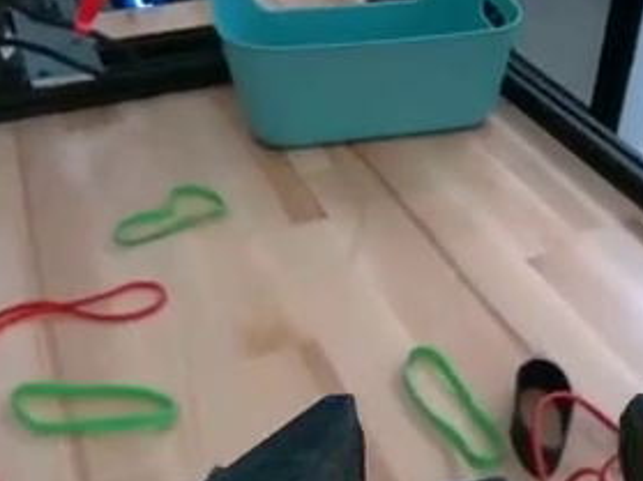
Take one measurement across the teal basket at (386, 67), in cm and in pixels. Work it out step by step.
True span ~ 18.4 cm
Opposite edges: (230, 62), (513, 47)
Span in the image = sqrt((513 - 230)**2 + (62 - 47)**2) = 283 px
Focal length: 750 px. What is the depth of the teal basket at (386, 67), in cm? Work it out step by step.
Depth = focal length * true span / span in the image = 750 * 18.4 / 283 = 48.8 cm
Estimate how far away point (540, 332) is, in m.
0.385
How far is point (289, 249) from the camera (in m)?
0.429
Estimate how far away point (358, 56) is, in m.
0.467
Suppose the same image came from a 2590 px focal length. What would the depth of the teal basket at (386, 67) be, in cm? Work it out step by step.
Depth = focal length * true span / span in the image = 2590 * 18.4 / 283 = 168.4 cm
